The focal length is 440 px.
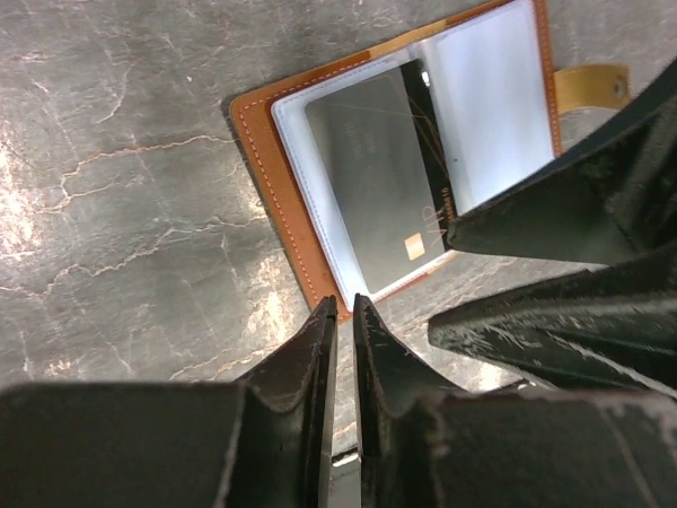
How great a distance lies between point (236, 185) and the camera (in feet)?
0.547

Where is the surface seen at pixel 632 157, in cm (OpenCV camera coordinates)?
(9.0, -3.0, 13.2)

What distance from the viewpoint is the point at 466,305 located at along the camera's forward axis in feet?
0.457

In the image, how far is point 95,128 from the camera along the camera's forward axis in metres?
0.142

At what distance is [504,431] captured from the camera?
0.103 ft

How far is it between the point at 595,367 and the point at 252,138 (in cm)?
13.1

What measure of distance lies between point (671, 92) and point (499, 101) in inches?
3.34

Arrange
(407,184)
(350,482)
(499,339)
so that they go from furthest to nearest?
(350,482) → (407,184) → (499,339)

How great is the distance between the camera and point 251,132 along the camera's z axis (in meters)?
0.160

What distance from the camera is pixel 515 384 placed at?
276 millimetres

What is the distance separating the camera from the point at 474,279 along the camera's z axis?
23.6 cm

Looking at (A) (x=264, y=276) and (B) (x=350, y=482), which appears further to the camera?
(B) (x=350, y=482)

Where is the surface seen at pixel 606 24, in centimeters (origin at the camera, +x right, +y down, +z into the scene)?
(14.3, -12.2, 22.9)

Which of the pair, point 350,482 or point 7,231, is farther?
point 350,482

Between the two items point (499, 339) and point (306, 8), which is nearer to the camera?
point (499, 339)

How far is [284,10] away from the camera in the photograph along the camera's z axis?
157 millimetres

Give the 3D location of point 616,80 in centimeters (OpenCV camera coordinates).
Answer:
(13.4, -8.3, 20.7)

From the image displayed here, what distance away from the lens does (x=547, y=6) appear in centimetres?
20.8

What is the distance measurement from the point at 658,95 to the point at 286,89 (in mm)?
118

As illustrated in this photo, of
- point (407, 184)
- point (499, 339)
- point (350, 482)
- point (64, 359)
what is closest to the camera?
point (499, 339)

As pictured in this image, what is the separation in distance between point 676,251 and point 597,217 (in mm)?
58

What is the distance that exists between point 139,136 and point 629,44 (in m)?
0.259
